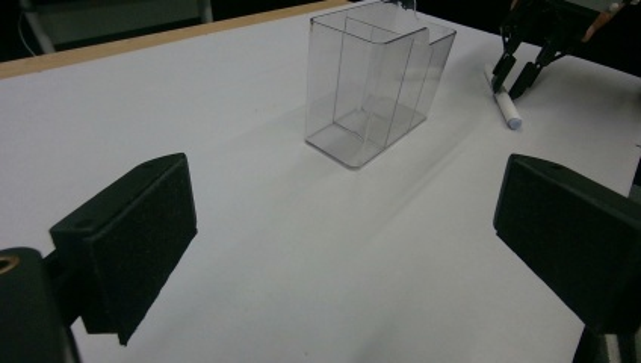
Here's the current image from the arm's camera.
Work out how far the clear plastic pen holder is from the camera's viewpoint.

~21.3cm

